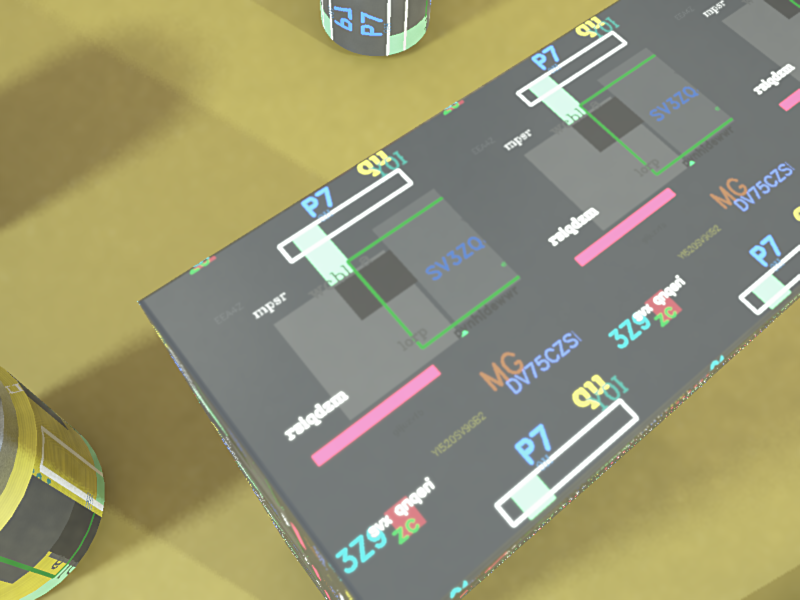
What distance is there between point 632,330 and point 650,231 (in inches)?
0.72

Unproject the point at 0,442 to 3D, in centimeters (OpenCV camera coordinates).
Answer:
(-12.3, 4.4, 23.9)

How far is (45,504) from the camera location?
26.6cm

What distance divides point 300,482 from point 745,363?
31.3 cm

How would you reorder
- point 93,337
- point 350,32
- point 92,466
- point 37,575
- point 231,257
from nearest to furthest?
point 231,257 → point 37,575 → point 92,466 → point 93,337 → point 350,32

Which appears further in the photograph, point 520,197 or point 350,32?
point 350,32

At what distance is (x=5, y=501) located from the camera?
246 millimetres

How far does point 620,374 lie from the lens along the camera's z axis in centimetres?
11.4

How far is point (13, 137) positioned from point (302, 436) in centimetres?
37.0

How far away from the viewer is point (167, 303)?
0.383 feet

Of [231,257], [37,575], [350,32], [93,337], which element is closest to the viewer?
[231,257]

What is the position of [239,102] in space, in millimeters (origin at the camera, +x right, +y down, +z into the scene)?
(-88, -108, 424)

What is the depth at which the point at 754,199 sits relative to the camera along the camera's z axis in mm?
129

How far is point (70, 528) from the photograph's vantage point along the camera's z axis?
29.1cm

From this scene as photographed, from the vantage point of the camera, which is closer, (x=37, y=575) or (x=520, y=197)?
(x=520, y=197)

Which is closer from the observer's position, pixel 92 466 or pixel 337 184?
pixel 337 184

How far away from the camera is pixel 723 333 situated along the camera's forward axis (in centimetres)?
11.8

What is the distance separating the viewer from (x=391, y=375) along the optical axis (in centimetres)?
11.3

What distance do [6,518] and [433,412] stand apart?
0.195 metres

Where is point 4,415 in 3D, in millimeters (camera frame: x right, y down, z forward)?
(-124, 36, 243)

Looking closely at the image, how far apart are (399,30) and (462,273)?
0.332m

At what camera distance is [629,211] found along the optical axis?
0.127 m

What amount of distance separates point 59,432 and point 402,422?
0.713 feet
